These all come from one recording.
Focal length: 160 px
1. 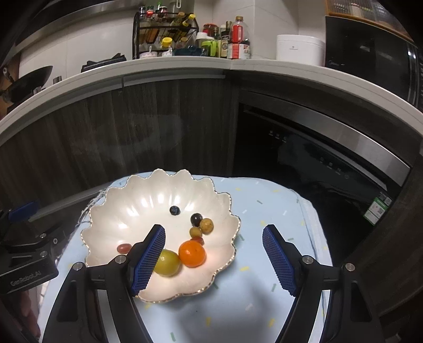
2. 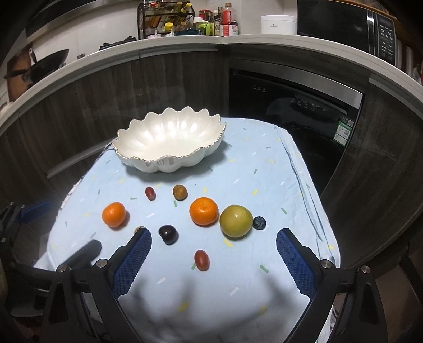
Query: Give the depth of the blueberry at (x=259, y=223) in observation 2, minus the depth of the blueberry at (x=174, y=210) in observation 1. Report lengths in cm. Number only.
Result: -10
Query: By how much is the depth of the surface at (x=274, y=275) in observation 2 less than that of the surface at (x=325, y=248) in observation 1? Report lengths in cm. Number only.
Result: 8
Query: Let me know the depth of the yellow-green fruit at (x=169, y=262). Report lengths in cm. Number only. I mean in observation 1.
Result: 21
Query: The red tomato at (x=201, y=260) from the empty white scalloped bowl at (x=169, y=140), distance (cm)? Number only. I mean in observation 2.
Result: 36
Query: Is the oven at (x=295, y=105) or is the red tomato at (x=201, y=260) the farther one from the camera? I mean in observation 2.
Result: oven
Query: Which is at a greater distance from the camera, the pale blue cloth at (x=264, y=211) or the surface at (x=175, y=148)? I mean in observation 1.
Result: surface at (x=175, y=148)
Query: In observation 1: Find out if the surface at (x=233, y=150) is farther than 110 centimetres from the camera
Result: no
